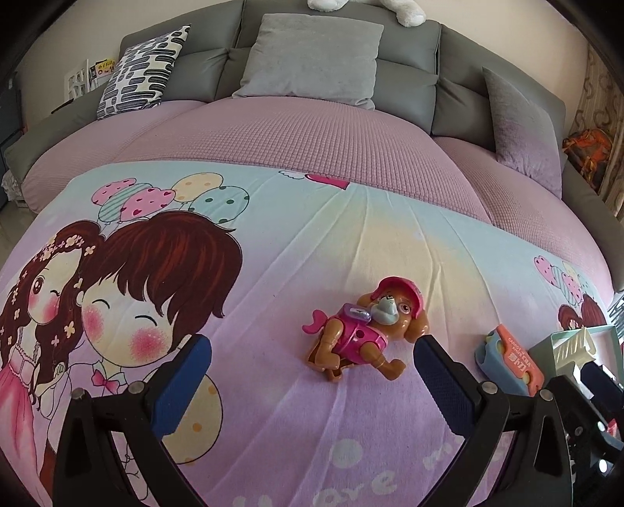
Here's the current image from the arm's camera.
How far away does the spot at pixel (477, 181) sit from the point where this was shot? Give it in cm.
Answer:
42.8 centimeters
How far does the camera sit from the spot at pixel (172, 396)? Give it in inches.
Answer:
2.6 inches
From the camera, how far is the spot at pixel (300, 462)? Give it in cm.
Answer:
9.7 centimeters
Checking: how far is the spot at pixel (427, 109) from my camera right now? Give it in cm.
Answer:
63.0 centimeters
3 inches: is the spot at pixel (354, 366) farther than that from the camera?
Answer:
yes
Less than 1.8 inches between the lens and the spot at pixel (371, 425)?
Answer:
no
